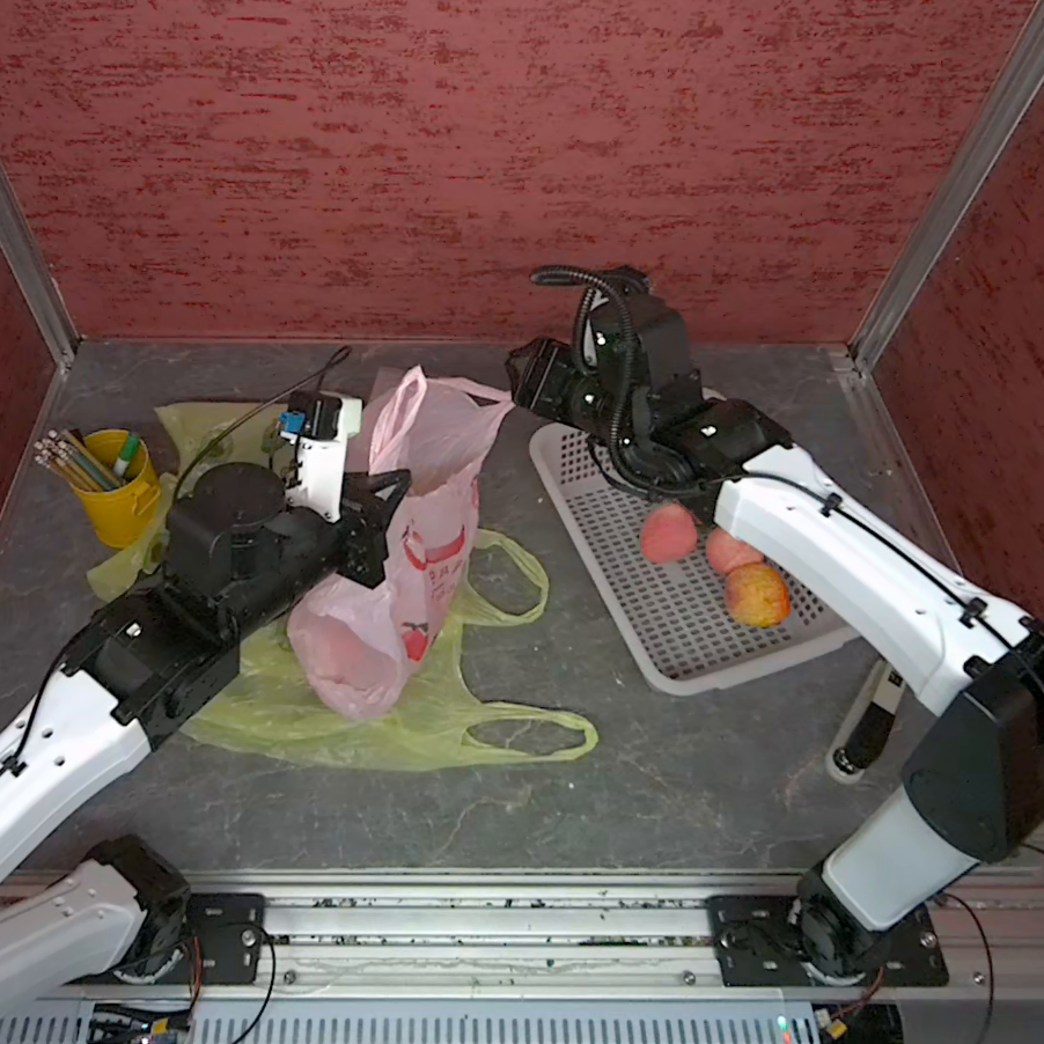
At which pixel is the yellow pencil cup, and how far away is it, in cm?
(124, 512), 95.5 cm
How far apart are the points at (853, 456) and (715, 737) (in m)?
0.455
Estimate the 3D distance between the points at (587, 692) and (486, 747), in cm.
12.6
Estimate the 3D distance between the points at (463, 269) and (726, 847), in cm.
75.4
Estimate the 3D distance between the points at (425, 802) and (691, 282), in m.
0.763
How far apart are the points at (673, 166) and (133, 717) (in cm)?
87.0
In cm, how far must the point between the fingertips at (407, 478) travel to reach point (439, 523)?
8.8
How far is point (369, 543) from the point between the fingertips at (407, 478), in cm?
10.8
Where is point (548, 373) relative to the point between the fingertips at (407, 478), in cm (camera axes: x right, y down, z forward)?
11.9, -8.9, 1.1
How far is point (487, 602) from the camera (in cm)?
95.0
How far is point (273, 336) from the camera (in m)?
1.270
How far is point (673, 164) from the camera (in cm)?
103.1
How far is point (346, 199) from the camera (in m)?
1.065
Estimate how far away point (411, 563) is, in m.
0.732
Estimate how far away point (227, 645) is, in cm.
53.1
